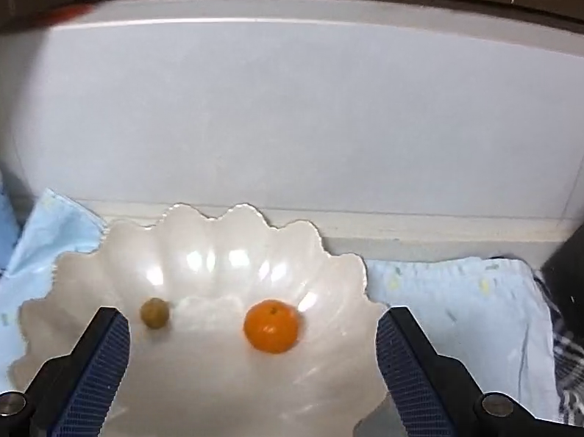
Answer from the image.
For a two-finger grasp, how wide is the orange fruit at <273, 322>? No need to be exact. 2 inches
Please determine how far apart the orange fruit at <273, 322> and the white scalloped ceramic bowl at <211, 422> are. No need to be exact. 4 inches
